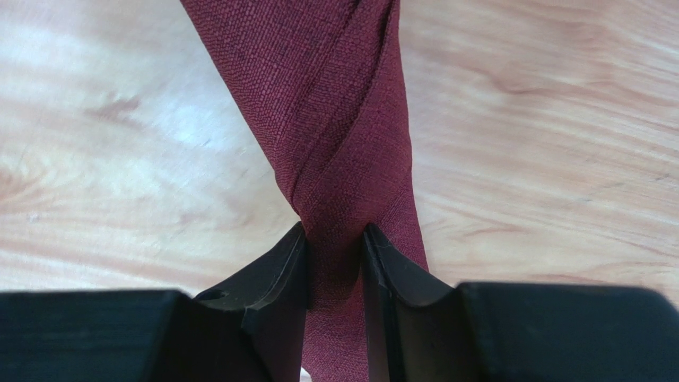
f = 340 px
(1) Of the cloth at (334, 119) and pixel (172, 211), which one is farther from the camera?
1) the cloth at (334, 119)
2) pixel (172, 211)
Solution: 2) pixel (172, 211)
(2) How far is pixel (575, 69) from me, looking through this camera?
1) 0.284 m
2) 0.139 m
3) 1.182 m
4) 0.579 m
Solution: 2) 0.139 m
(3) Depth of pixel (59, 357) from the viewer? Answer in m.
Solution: 0.031 m
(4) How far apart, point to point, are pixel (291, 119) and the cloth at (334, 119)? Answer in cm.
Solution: 1.3 cm
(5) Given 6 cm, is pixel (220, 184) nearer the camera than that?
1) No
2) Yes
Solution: 1) No
